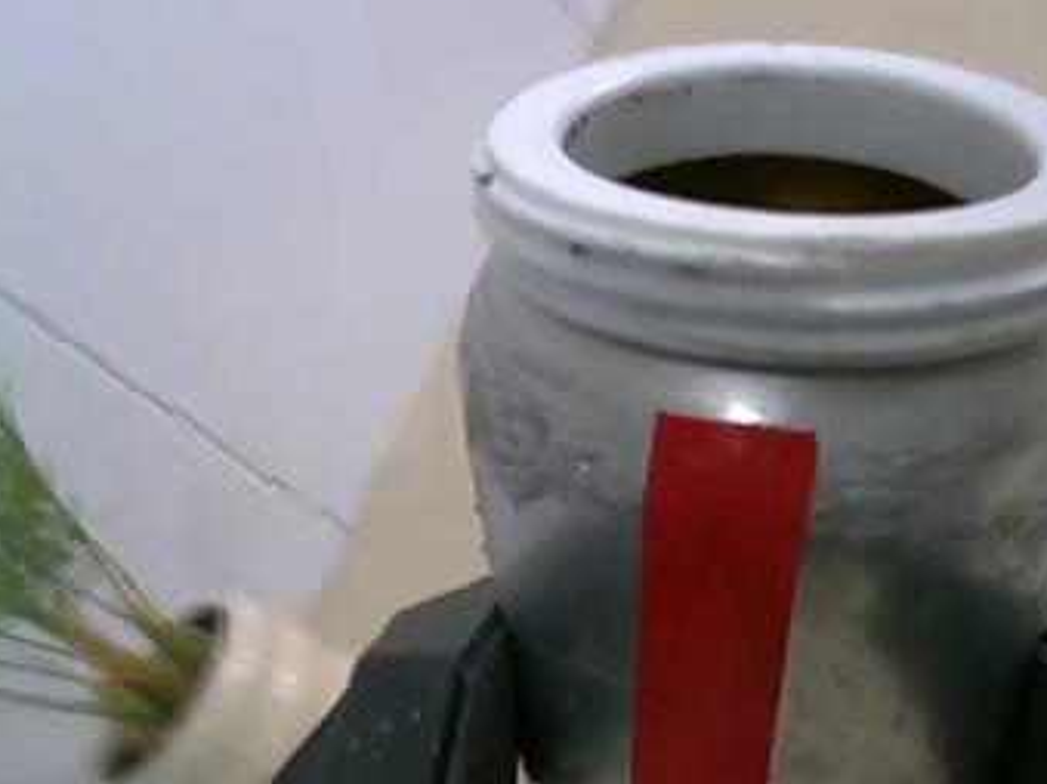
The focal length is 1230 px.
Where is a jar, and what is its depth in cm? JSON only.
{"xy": [786, 347], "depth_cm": 6.6}
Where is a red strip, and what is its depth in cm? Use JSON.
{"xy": [724, 523], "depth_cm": 6.9}
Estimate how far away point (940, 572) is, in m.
0.072
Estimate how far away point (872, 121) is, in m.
0.087
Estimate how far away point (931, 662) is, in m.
0.076
